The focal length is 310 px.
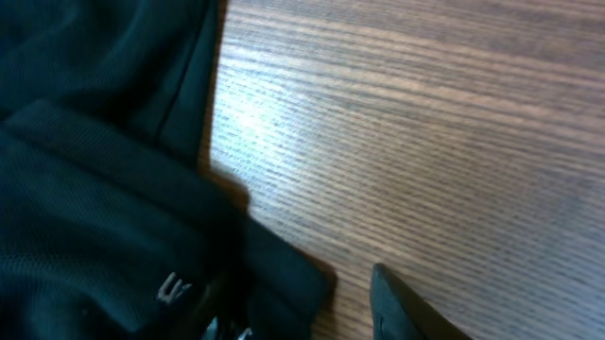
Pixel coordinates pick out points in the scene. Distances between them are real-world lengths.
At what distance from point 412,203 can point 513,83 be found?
0.160 feet

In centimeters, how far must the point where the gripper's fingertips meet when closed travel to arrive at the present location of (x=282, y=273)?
0.9

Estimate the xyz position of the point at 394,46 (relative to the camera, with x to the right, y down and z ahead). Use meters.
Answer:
(0.030, -0.041, 0.101)

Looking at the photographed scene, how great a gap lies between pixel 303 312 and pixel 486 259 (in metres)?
0.06

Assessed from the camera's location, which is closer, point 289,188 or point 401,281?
point 401,281

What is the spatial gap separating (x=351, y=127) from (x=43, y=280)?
0.11 metres

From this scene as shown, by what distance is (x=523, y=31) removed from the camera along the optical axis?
0.10 meters

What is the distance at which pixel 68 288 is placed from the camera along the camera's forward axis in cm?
9.9

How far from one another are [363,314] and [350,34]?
0.306 ft

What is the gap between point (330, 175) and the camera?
104mm

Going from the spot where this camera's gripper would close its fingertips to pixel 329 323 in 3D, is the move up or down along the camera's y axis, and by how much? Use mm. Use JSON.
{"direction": "down", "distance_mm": 17}

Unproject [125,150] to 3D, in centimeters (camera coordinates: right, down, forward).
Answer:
(-6.1, -0.7, 10.5)

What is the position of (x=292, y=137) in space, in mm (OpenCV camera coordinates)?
(-4, -11, 106)

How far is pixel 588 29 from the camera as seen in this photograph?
0.301 ft

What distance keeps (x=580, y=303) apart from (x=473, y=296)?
2.9 cm

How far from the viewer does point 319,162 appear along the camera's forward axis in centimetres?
10.4

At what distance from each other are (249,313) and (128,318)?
0.123 feet

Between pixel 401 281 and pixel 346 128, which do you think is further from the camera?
pixel 346 128

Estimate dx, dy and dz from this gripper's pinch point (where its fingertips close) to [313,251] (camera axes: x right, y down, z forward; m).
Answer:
(0.004, -0.006, 0.008)

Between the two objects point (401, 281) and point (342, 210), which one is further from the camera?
point (342, 210)

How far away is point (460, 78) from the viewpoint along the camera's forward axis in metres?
0.10

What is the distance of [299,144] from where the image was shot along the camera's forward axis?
10.6 cm

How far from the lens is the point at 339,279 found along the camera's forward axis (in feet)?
0.33

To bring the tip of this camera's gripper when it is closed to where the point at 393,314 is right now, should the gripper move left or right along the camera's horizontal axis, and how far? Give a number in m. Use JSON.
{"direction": "right", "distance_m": 0.023}

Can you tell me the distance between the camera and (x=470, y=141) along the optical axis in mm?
96
